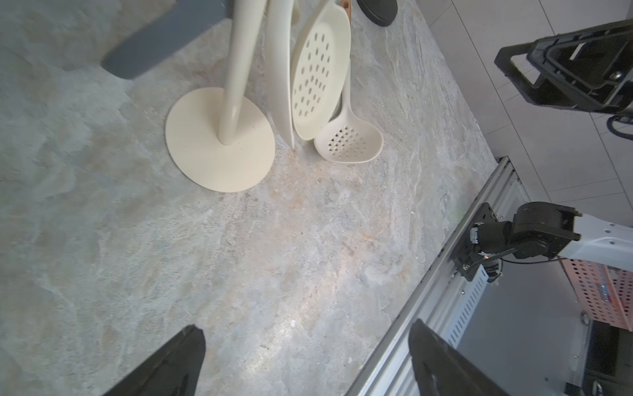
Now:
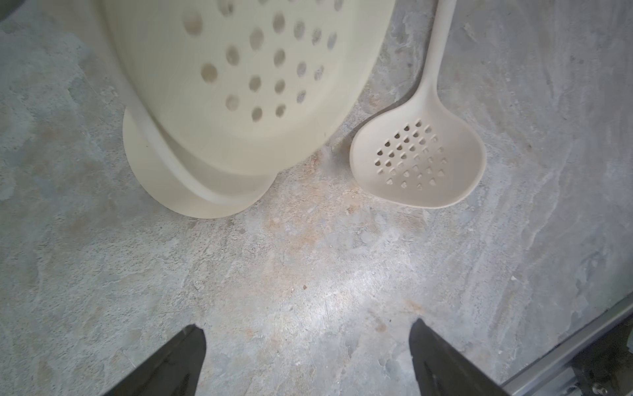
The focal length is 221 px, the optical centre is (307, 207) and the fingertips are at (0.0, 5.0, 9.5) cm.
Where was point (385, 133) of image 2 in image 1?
[330, 134]
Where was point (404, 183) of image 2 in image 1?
[347, 157]
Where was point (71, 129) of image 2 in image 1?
[122, 137]
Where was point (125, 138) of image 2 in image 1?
[167, 141]
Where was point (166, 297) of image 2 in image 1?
[208, 253]
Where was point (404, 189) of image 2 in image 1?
[348, 159]
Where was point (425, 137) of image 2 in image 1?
[351, 134]
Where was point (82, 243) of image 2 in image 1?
[137, 220]
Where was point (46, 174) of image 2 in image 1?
[103, 170]
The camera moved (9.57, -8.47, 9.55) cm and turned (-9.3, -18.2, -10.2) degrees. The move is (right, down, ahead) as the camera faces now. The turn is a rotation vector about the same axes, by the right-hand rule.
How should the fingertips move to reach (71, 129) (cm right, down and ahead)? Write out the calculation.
Match in image 1: (122, 137)
Lens distortion: small
Corrected for the turn = (122, 137) rotated by (9.3, 18.2, 10.2) degrees = (226, 88)
Shift in x = 226 - 71 = 155 px
Pixels from centre = 226 - 307 = -81 px
Depth = (focal length × move right - pixels from centre × move ahead) / shift = (221 × 9.57 - (-81) × 9.55) / 155 = (2114.97 - (-773.55)) / 155 = 2888.52 / 155 = 18.6 cm
Right of the camera ≈ -19.9 cm
Down from the camera ≈ -6.2 cm
From the fingertips = (right, down, depth) - fingertips = (-19.9, -6.2, 18.6) - (0.0, 5.0, 9.5) = (-19.9, -11.2, 9.1) cm
If I closed now, would that point be between the fingertips? no
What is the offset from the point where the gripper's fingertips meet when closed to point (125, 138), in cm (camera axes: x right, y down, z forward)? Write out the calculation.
Match in image 1: (167, 141)
Lens distortion: small
Corrected for the turn = (167, 141) rotated by (9.3, 18.2, 10.2) degrees = (261, 94)
Shift in x = 261 - 125 = 136 px
Pixels from centre = 261 - 307 = -46 px
Depth = (focal length × move right - pixels from centre × move ahead) / shift = (221 × 9.57 - (-46) × 9.55) / 136 = (2114.97 - (-439.3)) / 136 = 2554.27 / 136 = 18.8 cm
Right of the camera ≈ -15.5 cm
Down from the camera ≈ -5.5 cm
From the fingertips = (right, down, depth) - fingertips = (-15.5, -5.5, 18.8) - (0.0, 5.0, 9.5) = (-15.5, -10.5, 9.3) cm
If I closed now, would that point be between the fingertips? no
